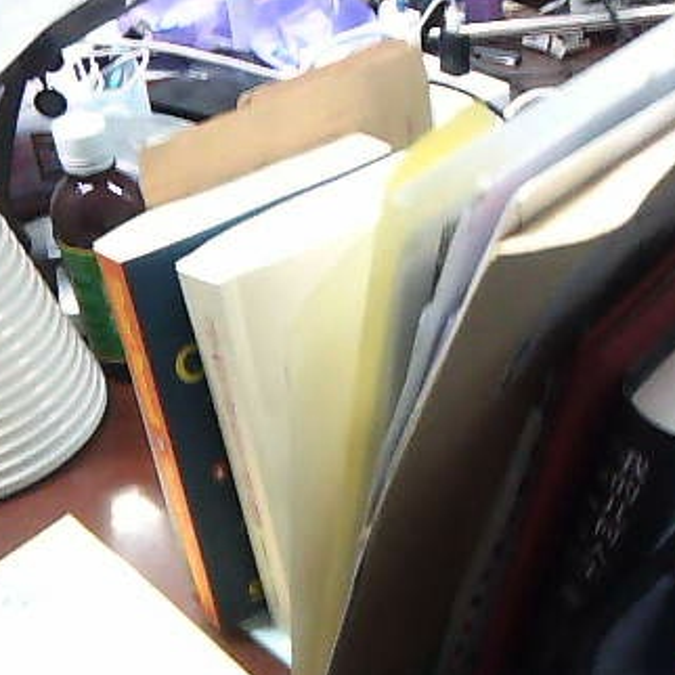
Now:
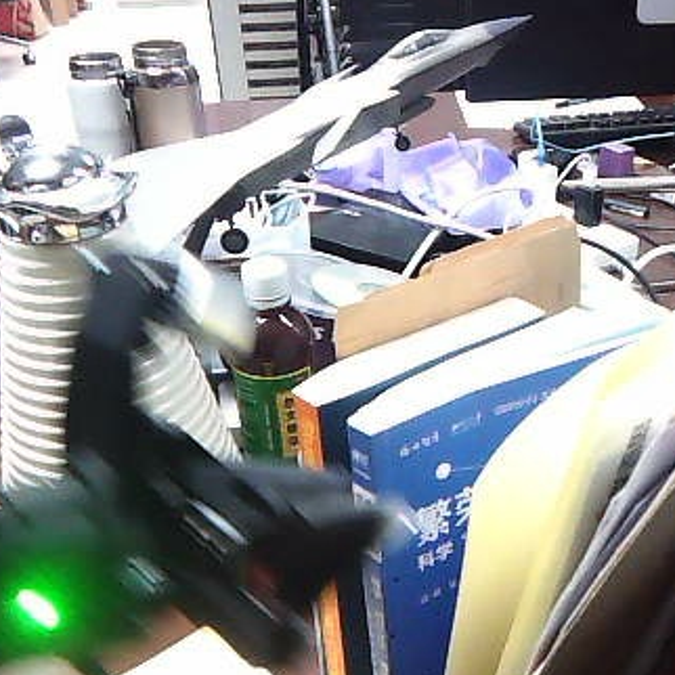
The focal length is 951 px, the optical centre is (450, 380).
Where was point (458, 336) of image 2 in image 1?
[293, 177]
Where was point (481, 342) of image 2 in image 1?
[321, 183]
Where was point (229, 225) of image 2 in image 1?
[42, 85]
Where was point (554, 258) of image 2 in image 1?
[399, 89]
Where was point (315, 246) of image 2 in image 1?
[155, 110]
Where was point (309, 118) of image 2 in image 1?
out of view
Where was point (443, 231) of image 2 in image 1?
hidden
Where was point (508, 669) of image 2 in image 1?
[346, 525]
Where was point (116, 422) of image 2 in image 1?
moved
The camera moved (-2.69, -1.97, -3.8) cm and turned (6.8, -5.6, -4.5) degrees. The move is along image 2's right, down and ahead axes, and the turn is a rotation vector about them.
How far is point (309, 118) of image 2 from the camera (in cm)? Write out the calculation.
Same point in image 1: out of view, so can't triangulate
Depth ≈ 71.7 cm
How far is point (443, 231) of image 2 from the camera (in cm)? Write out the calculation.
Same point in image 1: hidden, so can't triangulate
Depth ≈ 95.3 cm
